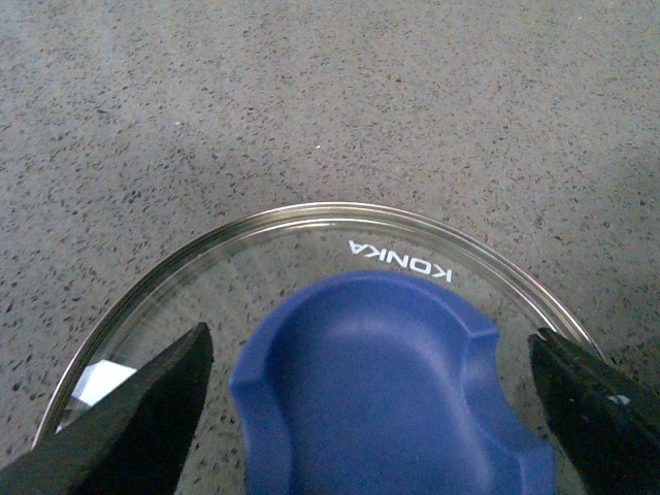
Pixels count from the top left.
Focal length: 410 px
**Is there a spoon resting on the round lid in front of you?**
No, there is no spoon on the lid.

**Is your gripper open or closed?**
It is open.

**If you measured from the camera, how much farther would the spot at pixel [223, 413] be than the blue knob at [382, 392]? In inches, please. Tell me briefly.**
My estimate is 1.4 in.

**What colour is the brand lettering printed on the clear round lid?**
White.

